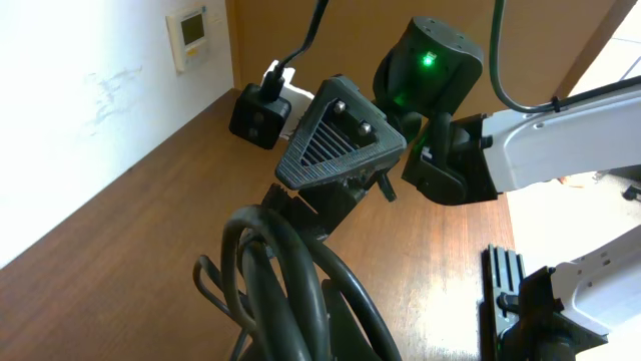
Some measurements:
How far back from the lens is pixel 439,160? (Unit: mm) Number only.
290
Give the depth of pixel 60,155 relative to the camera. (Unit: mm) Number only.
541
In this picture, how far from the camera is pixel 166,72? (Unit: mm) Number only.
719
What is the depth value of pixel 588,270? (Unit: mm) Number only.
333
